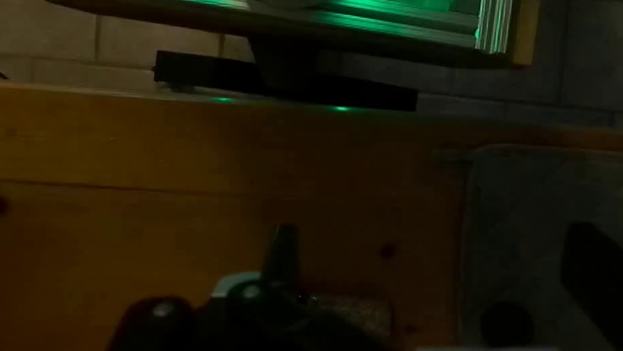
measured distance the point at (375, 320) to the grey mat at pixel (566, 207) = 20 cm
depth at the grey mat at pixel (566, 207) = 44 cm
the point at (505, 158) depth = 44 cm
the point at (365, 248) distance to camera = 45 cm
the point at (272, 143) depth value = 45 cm
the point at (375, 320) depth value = 41 cm
